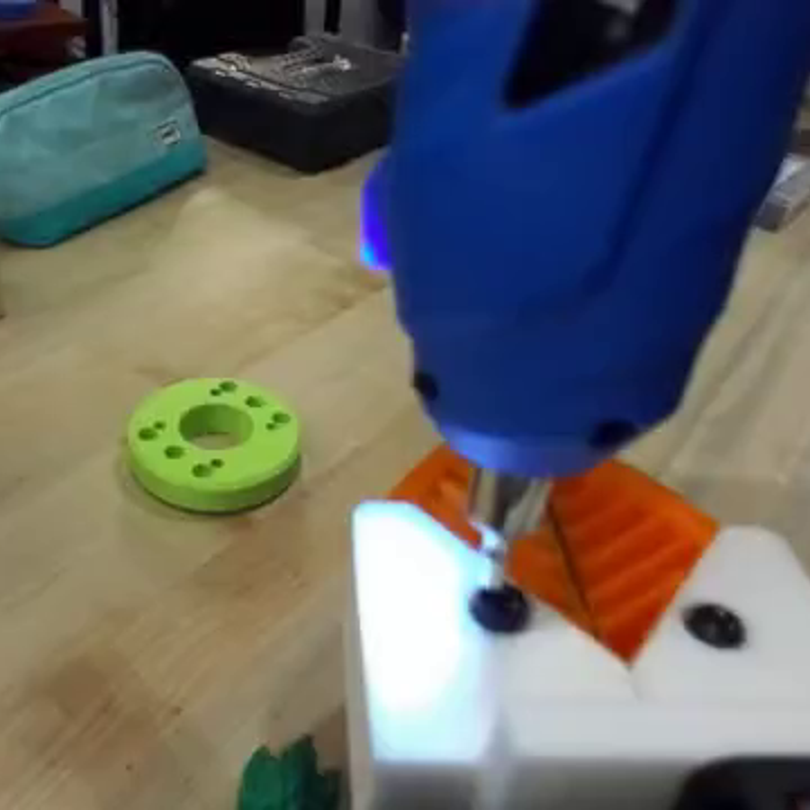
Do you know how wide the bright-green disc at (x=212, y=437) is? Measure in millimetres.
84

